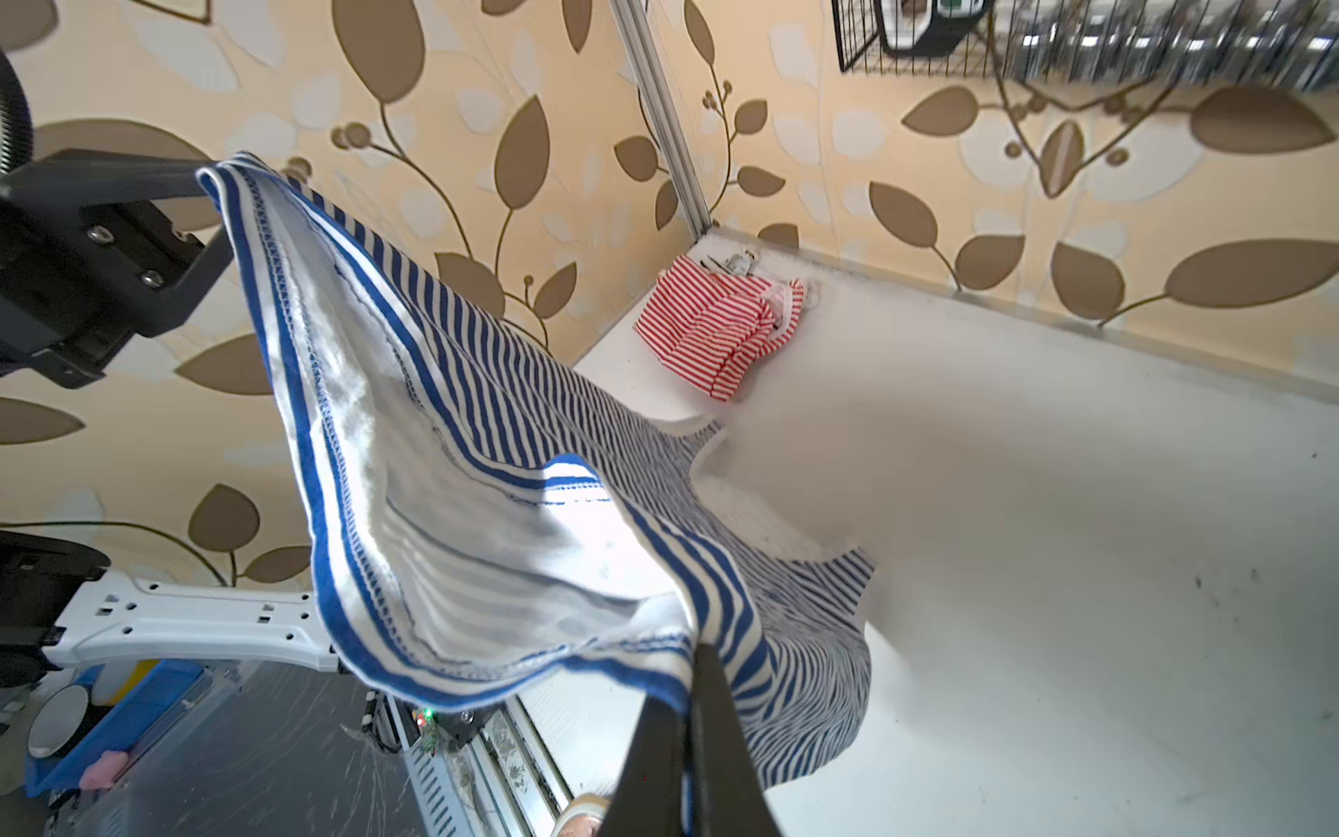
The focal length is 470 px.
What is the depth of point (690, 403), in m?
0.688
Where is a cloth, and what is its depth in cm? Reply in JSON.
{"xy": [708, 318], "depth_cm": 72.4}
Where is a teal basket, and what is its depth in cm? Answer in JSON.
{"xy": [183, 672], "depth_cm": 69.7}
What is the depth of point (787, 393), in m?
0.639
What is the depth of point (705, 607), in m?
0.099
